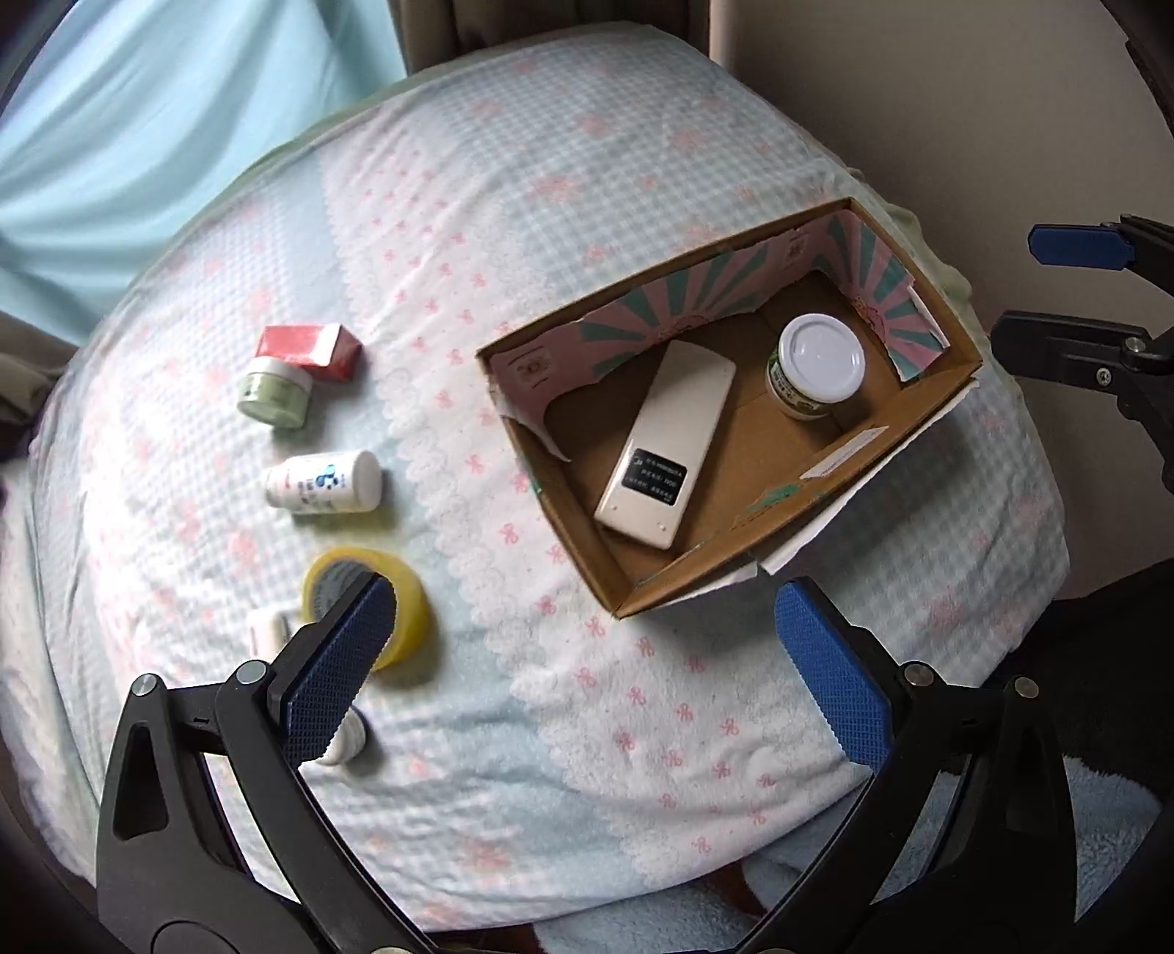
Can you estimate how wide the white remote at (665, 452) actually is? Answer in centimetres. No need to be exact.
About 6 cm across.
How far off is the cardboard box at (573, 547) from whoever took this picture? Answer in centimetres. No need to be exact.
23 cm, roughly.
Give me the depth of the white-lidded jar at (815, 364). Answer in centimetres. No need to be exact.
The camera is 29 cm from the white-lidded jar at (815, 364).
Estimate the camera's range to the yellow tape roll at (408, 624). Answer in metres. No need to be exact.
0.28 m, roughly.
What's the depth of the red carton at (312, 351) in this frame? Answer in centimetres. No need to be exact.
I'd say 34 cm.
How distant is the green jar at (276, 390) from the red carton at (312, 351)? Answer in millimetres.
My estimate is 48 mm.
